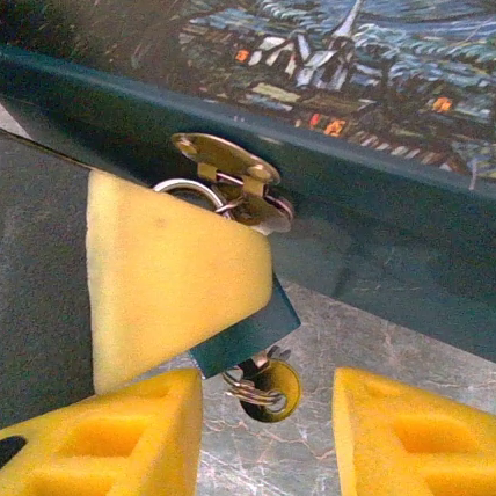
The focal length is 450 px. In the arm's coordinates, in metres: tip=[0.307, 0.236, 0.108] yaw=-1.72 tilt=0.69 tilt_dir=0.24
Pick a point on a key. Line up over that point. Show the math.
Key: at (272, 391)
Spot straight below the gripper: (296, 371)
Error right in the picture ≈ -0.005 m
Error up in the picture ≈ -0.005 m
Picture right, in the arm's axes = (cos(yaw), sin(yaw)) = (cos(-1.72), sin(-1.72)) = (-0.149, -0.989)
Picture up, in the arm's axes = (-sin(yaw), cos(yaw)) = (0.989, -0.149)
Move = error right * picture right + error up * picture up = -0.005 * (-0.149, -0.989) + (-0.005) * (0.989, -0.149) = (-0.004, 0.006) m
Target = tip + move = (0.307, 0.236) + (-0.004, 0.006) = (0.303, 0.242) m
Length of the move = sqrt((-0.004)^2 + 0.006^2) = 0.007 m
Lined up already (within 0.02 m)? 0.007 < 0.02, so yes
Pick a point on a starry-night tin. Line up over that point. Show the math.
Starry-night tin: at (413, 95)
Spot straight below the gripper: (296, 371)
Error right in the picture ≈ 0.032 m
Error up in the picture ≈ 0.056 m
Picture right, in the arm's axes = (cos(yaw), sin(yaw)) = (cos(-1.72), sin(-1.72)) = (-0.149, -0.989)
Picture up, in the arm's axes = (-sin(yaw), cos(yaw)) = (0.989, -0.149)
Move = error right * picture right + error up * picture up = 0.032 * (-0.149, -0.989) + 0.056 * (0.989, -0.149) = (0.051, -0.040) m
Target = tip + move = (0.307, 0.236) + (0.051, -0.040) = (0.358, 0.196) m
Length of the move = sqrt(0.051^2 + (-0.040)^2) = 0.065 m
Lined up already (within 0.02 m)? 0.065 >= 0.02, so no
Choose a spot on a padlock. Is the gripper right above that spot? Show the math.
Padlock: at (253, 333)
Spot straight below the gripper: (296, 371)
Error right in the picture ≈ -0.007 m
Error up in the picture ≈ 0.011 m
Picture right, in the arm's axes = (cos(yaw), sin(yaw)) = (cos(-1.72), sin(-1.72)) = (-0.149, -0.989)
Picture up, in the arm's axes = (-sin(yaw), cos(yaw)) = (0.989, -0.149)
Move = error right * picture right + error up * picture up = -0.007 * (-0.149, -0.989) + 0.011 * (0.989, -0.149) = (0.012, 0.005) m
Target = tip + move = (0.307, 0.236) + (0.012, 0.005) = (0.319, 0.241) m
Length of the move = sqrt(0.012^2 + 0.005^2) = 0.013 m
Lined up (within 0.02 m)? 0.013 < 0.02, so yes
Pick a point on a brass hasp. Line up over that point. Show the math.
Brass hasp: at (225, 167)
Spot straight below the gripper: (296, 371)
Error right in the picture ≈ -0.009 m
Error up in the picture ≈ 0.047 m
Picture right, in the arm's axes = (cos(yaw), sin(yaw)) = (cos(-1.72), sin(-1.72)) = (-0.149, -0.989)
Picture up, in the arm's axes = (-sin(yaw), cos(yaw)) = (0.989, -0.149)
Move = error right * picture right + error up * picture up = -0.009 * (-0.149, -0.989) + 0.047 * (0.989, -0.149) = (0.048, 0.002) m
Target = tip + move = (0.307, 0.236) + (0.048, 0.002) = (0.355, 0.238) m
Length of the move = sqrt(0.048^2 + 0.002^2) = 0.048 m
Lined up already (within 0.02 m)? 0.048 >= 0.02, so no
